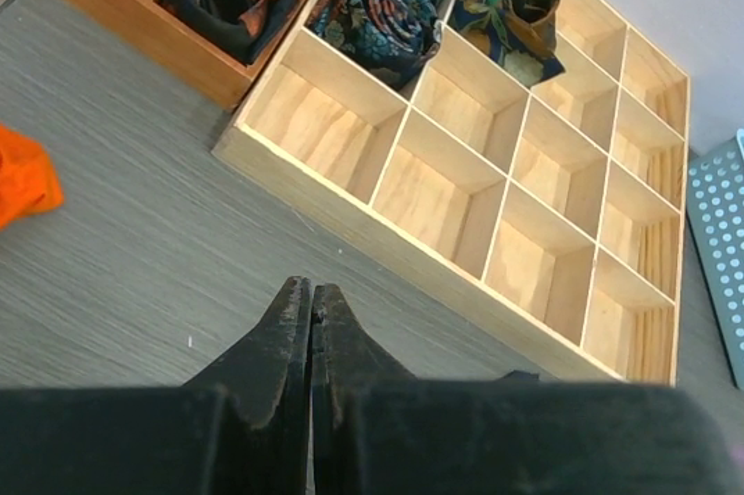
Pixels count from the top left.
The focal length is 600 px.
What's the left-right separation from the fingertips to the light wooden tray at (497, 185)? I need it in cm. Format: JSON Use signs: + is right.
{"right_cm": 15.6}
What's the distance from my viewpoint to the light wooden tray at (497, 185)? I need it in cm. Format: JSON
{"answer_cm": 51.5}
